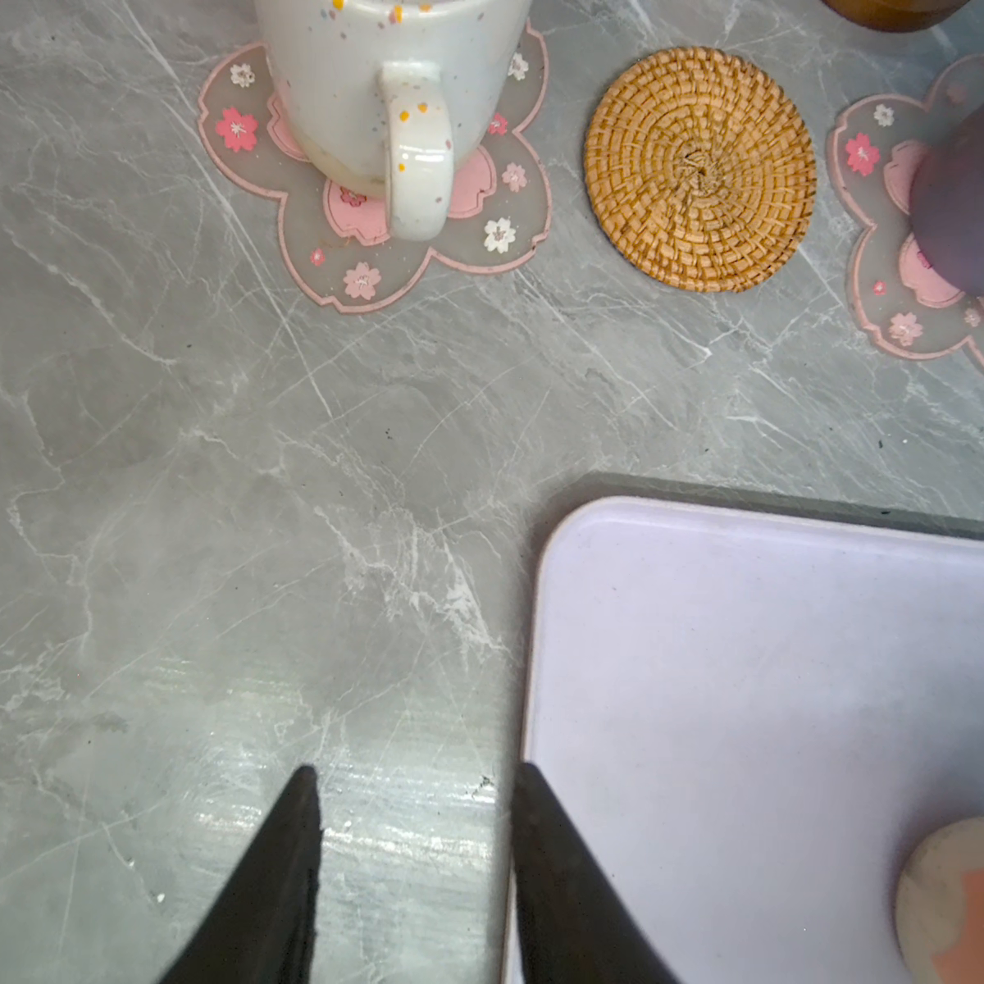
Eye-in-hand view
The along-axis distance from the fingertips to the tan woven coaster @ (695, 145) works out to 223 mm.
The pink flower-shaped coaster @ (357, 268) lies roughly 194 mm from the fingertips.
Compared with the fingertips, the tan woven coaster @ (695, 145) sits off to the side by 125 mm to the right.
